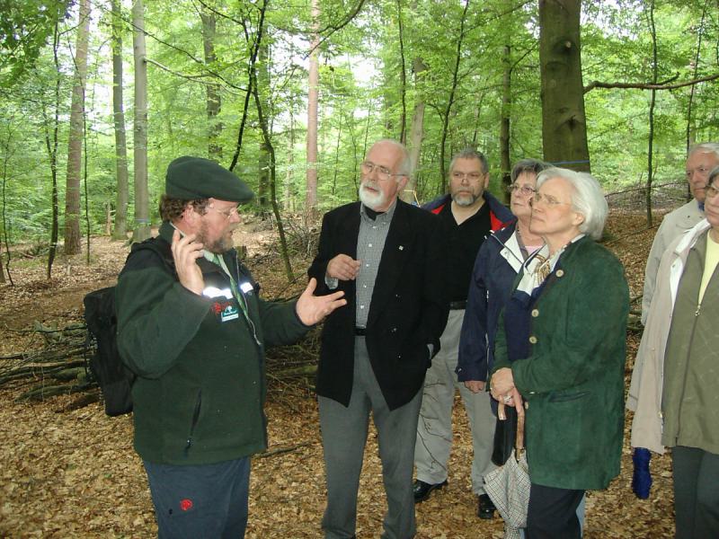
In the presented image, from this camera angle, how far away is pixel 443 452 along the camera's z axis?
3.87 m

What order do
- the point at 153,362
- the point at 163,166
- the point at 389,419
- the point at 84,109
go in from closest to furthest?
the point at 153,362 < the point at 389,419 < the point at 84,109 < the point at 163,166

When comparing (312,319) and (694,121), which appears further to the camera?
(694,121)

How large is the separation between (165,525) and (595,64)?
10.6 m

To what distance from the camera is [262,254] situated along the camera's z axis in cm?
1338

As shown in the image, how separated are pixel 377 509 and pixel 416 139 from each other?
37.1 feet

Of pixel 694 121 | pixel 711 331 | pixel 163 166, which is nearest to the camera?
pixel 711 331

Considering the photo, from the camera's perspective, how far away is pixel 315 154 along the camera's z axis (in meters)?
15.6

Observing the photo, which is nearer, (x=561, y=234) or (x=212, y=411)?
(x=212, y=411)

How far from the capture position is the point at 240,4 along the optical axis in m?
6.57

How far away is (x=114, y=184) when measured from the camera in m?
24.7

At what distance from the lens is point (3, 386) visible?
588 centimetres

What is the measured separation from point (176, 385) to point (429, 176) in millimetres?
13790

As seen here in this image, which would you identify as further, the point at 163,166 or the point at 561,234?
the point at 163,166

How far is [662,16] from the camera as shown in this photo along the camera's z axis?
44.9 feet

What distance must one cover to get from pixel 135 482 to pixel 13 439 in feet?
5.01

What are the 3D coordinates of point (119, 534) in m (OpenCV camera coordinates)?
(-1.62, 1.78, 3.53)

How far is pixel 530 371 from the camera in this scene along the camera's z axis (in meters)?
2.27

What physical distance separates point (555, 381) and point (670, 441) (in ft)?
2.57

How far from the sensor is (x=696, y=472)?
250 centimetres

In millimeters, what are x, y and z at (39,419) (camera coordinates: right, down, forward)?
(-3185, 1488, 5215)

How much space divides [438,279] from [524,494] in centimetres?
122

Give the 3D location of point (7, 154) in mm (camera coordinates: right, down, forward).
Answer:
(-7945, -2608, 11844)
